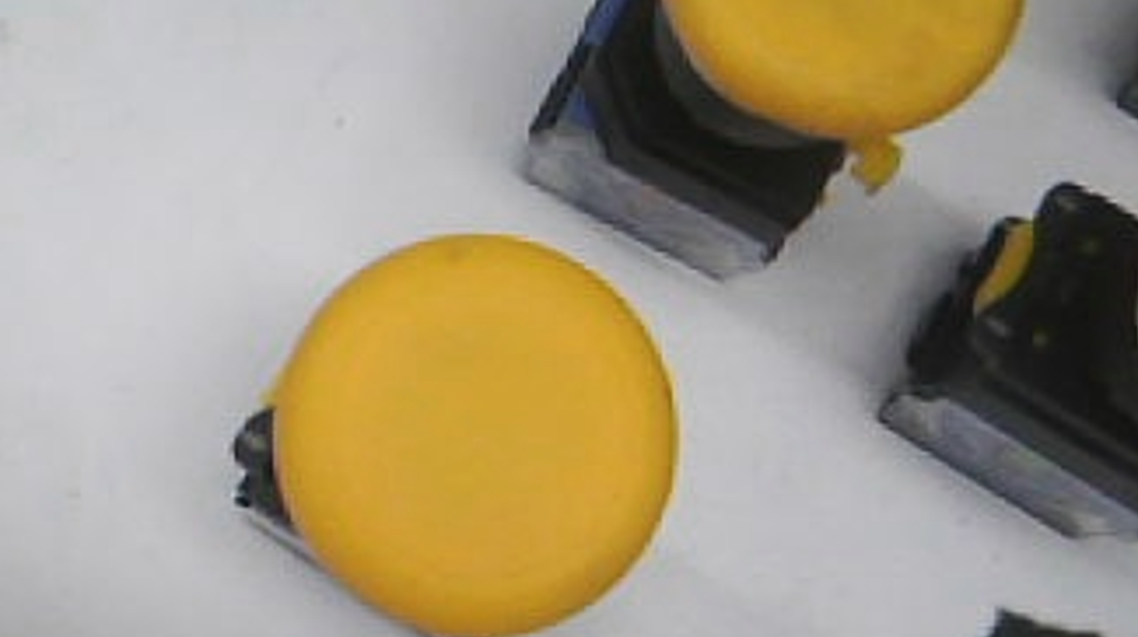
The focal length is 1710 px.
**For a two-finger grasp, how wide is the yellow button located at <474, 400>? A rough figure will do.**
4cm

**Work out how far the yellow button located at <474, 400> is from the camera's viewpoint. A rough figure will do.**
16cm

